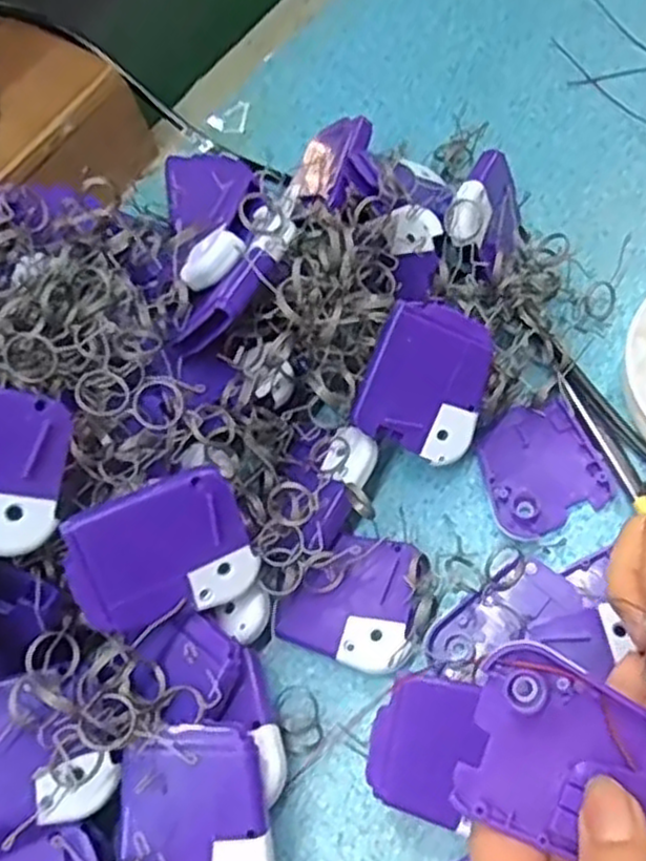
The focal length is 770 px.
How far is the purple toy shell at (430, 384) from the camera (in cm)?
32.3
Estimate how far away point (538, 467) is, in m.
0.342
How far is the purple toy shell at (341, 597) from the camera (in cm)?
31.7
